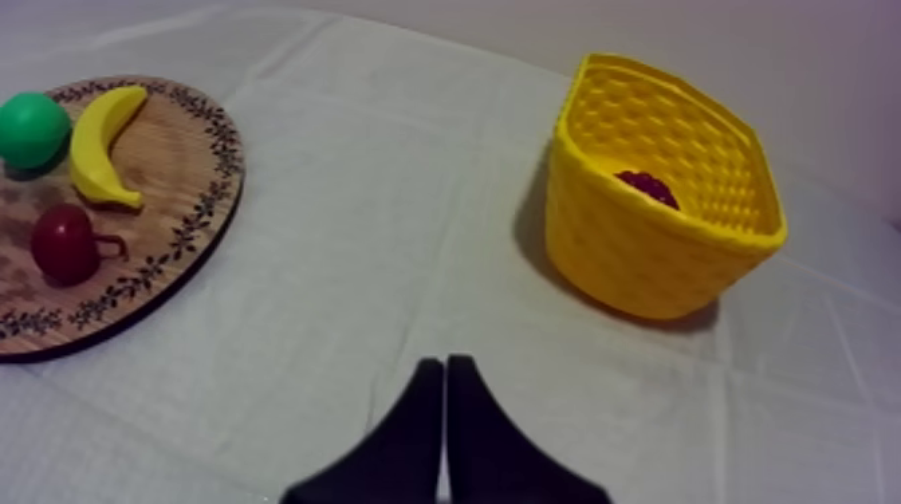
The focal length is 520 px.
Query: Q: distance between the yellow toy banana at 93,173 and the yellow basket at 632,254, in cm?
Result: 36.5 centimetres
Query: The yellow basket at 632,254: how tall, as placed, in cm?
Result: 10.4 centimetres
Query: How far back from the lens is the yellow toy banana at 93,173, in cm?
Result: 29.0 centimetres
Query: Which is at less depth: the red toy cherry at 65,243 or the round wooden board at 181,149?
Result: the red toy cherry
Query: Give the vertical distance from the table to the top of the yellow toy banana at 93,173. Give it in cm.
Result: 3.4 centimetres
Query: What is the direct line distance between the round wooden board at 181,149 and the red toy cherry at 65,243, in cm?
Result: 13.9 centimetres
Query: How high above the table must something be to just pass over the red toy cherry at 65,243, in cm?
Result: 4.3 centimetres
